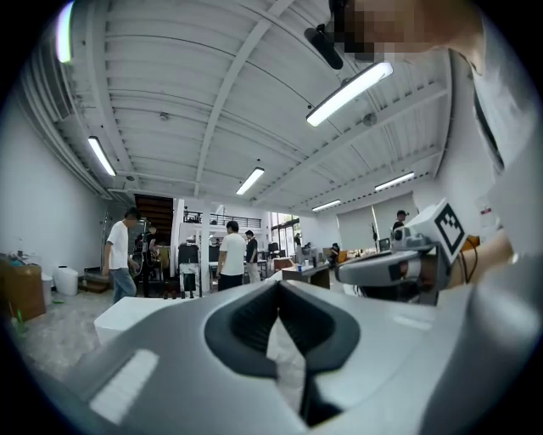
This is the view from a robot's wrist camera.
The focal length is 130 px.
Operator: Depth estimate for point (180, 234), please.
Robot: Roughly 4.06 m.
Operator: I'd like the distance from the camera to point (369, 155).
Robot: 2.30 m from the camera.
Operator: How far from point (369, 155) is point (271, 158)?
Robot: About 2.16 m.
